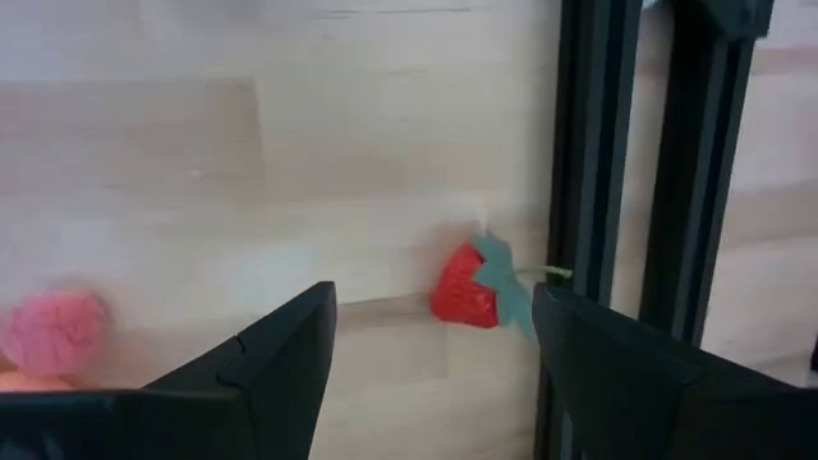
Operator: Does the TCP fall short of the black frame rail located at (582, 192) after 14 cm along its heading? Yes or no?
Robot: no
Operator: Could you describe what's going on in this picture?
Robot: Two dark gripper fingers reach in from the bottom over a pale wooden surface, with a red strawberry-like object with green leaves lying near the right finger. A pinkish round object and part of an orange one sit at the lower left. Black rails run down the right side of the view.
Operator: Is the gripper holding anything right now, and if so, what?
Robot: No, nothing is held
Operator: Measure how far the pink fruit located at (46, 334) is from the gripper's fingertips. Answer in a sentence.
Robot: It's 12.7 cm.
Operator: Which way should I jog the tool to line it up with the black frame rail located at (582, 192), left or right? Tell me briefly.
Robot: Going by the photo, right.
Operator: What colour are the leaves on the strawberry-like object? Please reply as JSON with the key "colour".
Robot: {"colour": "green"}
